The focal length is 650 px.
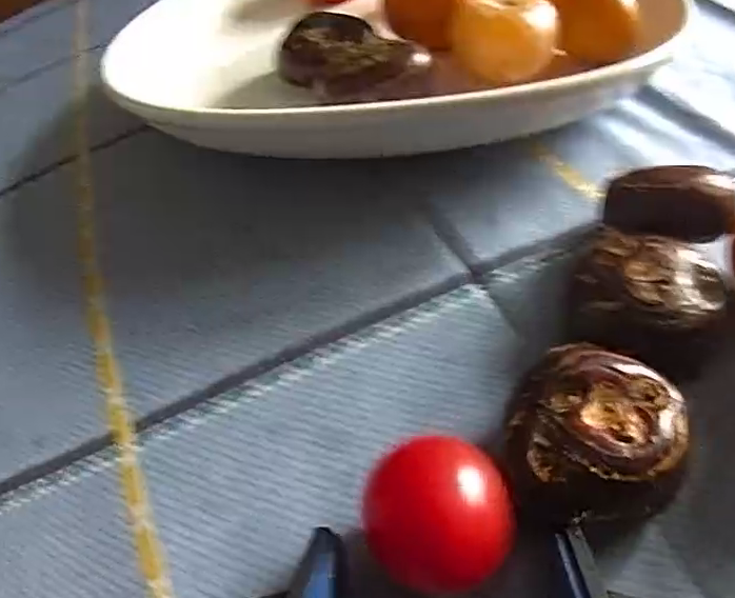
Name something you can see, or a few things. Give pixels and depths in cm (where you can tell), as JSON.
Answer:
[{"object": "small red tomato", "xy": [439, 514], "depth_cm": 10.3}, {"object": "white oval bowl", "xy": [202, 101]}]

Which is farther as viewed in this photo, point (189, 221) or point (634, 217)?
point (189, 221)

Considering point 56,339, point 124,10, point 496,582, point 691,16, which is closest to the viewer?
point 496,582

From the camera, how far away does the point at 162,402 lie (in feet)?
0.542

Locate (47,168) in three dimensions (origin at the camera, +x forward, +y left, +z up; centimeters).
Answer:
(27.3, 14.9, 6.4)

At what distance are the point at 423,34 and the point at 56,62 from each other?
0.274m

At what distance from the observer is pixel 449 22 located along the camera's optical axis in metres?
0.248

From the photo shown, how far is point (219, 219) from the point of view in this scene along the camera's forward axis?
0.715 feet

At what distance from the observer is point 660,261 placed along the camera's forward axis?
0.150 meters

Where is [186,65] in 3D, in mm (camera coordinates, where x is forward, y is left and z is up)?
(290, 88, 113)

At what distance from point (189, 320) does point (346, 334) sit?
49 millimetres

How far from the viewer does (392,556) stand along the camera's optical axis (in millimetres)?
107

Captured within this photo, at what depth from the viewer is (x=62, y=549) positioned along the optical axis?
0.452 feet

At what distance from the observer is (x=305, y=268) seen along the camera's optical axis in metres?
0.193

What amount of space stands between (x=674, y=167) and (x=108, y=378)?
170 mm

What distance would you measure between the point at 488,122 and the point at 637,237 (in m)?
0.057

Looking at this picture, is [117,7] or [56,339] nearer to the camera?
[56,339]

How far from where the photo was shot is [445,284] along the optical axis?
0.590ft
